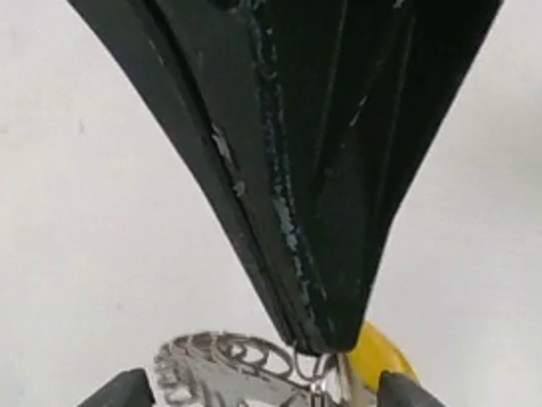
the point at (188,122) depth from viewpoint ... 139 mm
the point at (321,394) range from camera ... 187 mm
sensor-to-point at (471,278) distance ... 451 mm
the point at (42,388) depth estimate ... 457 mm
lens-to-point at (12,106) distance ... 615 mm
